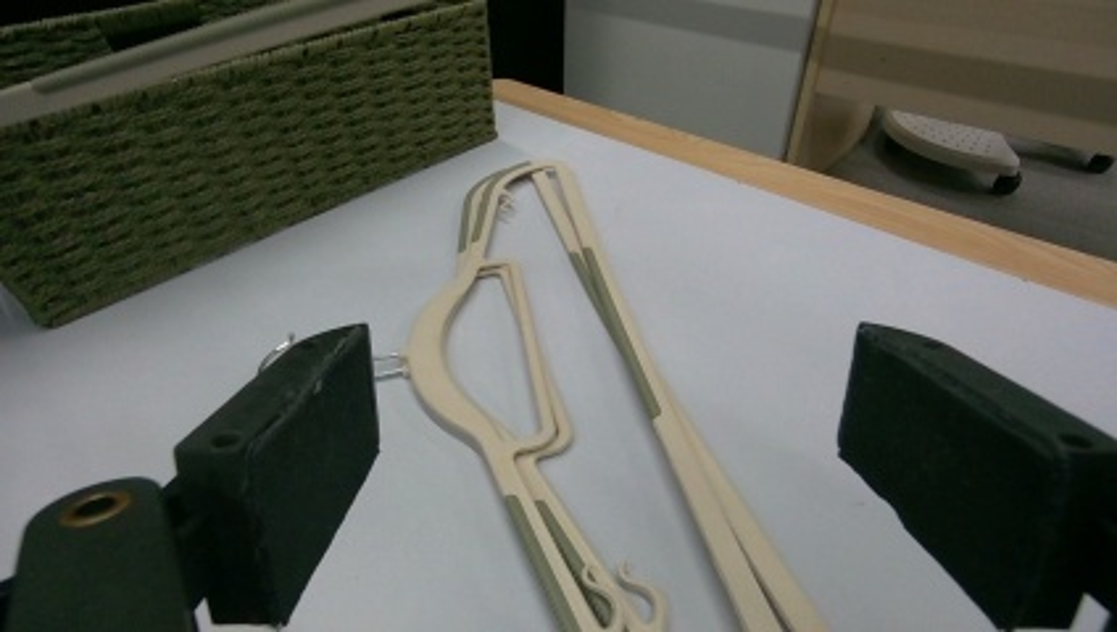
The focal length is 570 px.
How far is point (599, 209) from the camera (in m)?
0.439
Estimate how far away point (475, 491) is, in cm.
25.7
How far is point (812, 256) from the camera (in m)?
0.381
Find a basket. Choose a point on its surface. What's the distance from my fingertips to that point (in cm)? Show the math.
Where the fingertips would meet: at (602, 349), depth ≈ 11.2 cm
Basket: at (156, 177), depth ≈ 36.0 cm
Ahead = object depth - fingertip depth = 36.0 - 11.2 = 24.8 cm
Right of the fingertips ≈ -26.3 cm
Down from the fingertips ≈ -9.4 cm
Straight-line distance = √(ahead² + right² + down²) = √(24.8² + (-26.3)² + (-9.4)²) = 37.4 cm
